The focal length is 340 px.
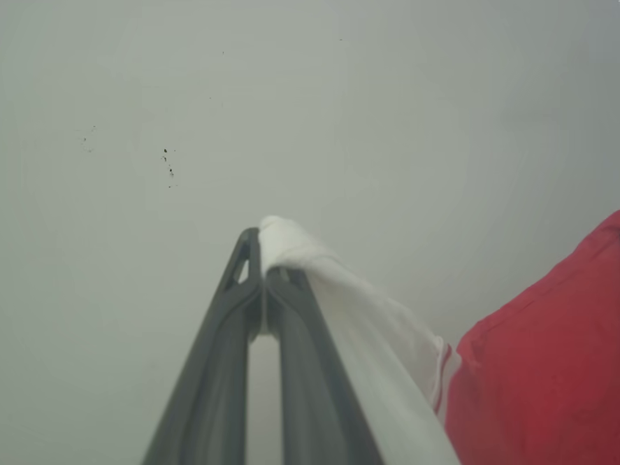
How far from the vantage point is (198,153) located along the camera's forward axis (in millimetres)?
487

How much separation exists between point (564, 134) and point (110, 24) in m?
0.792

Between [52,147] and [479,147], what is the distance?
671 millimetres

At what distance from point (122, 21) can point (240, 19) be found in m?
0.175

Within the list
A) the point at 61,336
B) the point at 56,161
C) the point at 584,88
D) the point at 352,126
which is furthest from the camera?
the point at 584,88

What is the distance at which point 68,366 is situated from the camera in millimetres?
370

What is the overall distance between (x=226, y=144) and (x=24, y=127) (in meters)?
0.276

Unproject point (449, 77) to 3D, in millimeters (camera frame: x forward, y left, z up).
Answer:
(585, -238, 264)

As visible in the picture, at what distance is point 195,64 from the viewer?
0.480m

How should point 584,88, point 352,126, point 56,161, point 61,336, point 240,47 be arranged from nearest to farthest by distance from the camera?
point 61,336, point 56,161, point 240,47, point 352,126, point 584,88

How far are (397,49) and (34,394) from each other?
69.7cm

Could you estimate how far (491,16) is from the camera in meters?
0.592

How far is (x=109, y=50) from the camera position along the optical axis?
1.461 ft

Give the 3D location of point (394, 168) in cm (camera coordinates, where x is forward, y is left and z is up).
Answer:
(58.3, -14.2, 10.8)

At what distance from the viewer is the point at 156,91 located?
1.527 feet

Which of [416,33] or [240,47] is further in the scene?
[416,33]

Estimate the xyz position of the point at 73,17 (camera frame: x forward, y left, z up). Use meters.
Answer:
(0.429, 0.338, 0.309)

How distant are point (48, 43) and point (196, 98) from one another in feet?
0.720

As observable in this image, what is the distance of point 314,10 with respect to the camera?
1.732 feet

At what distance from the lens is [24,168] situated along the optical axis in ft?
1.335

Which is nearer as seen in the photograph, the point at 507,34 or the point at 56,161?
the point at 56,161

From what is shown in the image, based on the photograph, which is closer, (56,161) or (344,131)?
(56,161)

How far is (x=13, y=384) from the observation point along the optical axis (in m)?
0.343
